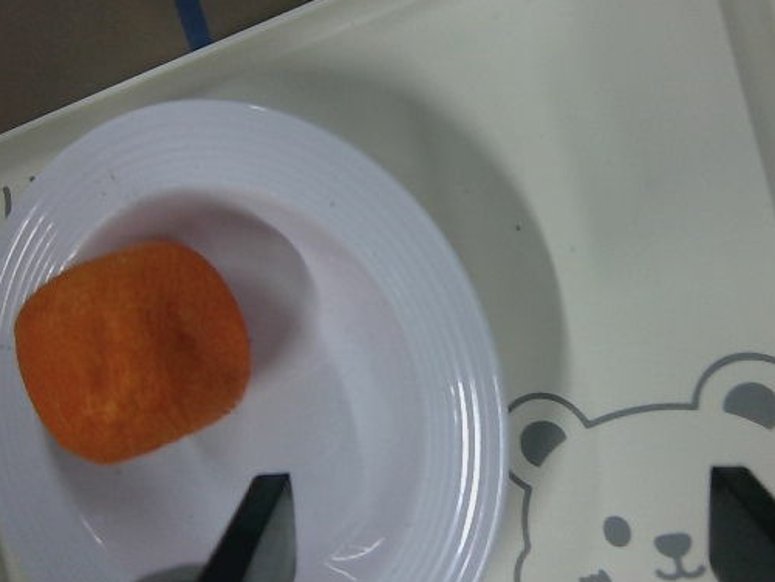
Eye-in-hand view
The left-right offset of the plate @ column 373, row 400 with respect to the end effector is 3.9 cm left.
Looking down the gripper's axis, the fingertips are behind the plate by 10.4 cm.
